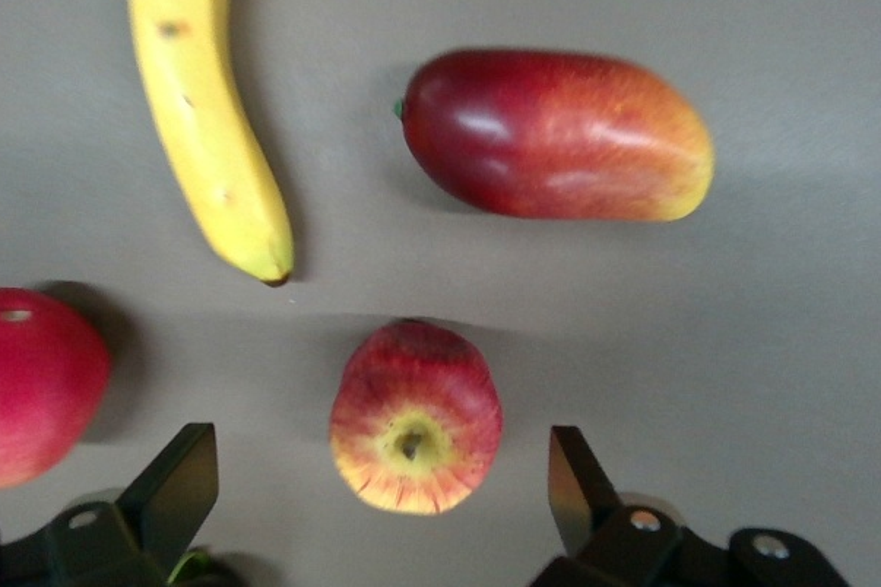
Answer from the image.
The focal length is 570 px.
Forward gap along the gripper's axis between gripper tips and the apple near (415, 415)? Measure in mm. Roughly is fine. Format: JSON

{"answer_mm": 41}

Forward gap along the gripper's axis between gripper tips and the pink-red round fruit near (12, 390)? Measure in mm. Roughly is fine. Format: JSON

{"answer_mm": 45}

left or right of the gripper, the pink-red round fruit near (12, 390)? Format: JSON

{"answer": "left"}

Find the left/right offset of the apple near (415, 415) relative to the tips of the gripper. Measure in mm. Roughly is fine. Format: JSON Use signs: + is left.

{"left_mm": -9}

